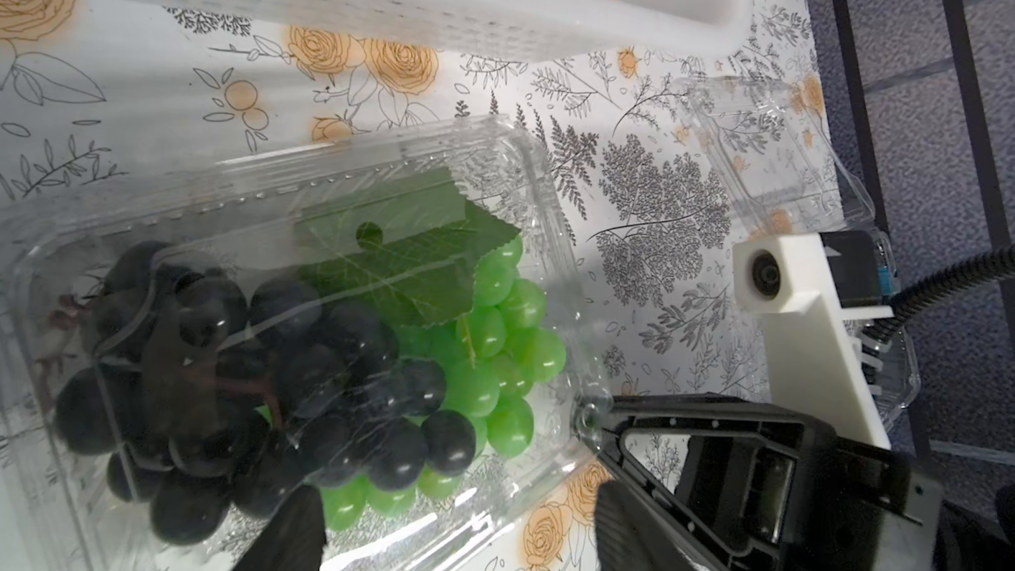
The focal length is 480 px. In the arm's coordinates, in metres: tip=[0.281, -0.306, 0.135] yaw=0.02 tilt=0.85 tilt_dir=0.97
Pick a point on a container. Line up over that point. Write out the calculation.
Container: at (262, 215)
Where the gripper would land: (353, 449)
Gap right in the image: about -0.017 m
Gap up in the image: about 0.073 m
Image right, in the arm's axes = (cos(yaw), sin(yaw)) = (cos(0.02), sin(0.02)) = (1.000, 0.020)
Image up, in the arm's axes = (-sin(yaw), cos(yaw)) = (-0.020, 1.000)
Move = gap right * image right + gap up * image up = -0.017 * (1.000, 0.020) + 0.073 * (-0.020, 1.000) = (-0.018, 0.073) m
Target = tip + move = (0.281, -0.306) + (-0.018, 0.073) = (0.263, -0.233) m
Length of the move = sqrt((-0.018)^2 + 0.073^2) = 0.075 m
Lined up to begin with (within 0.02 m)? 0.075 >= 0.02, so no
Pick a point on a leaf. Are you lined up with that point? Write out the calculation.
Leaf: at (66, 86)
Where the gripper would land: (353, 449)
Gap right in the image: about -0.083 m
Gap up in the image: about 0.109 m
Image right, in the arm's axes = (cos(yaw), sin(yaw)) = (cos(0.02), sin(0.02)) = (1.000, 0.020)
Image up, in the arm's axes = (-sin(yaw), cos(yaw)) = (-0.020, 1.000)
Move = gap right * image right + gap up * image up = -0.083 * (1.000, 0.020) + 0.109 * (-0.020, 1.000) = (-0.085, 0.107) m
Target = tip + move = (0.281, -0.306) + (-0.085, 0.107) = (0.196, -0.199) m
Length of the move = sqrt((-0.085)^2 + 0.107^2) = 0.137 m
Lined up (within 0.02 m)? 0.137 >= 0.02, so no
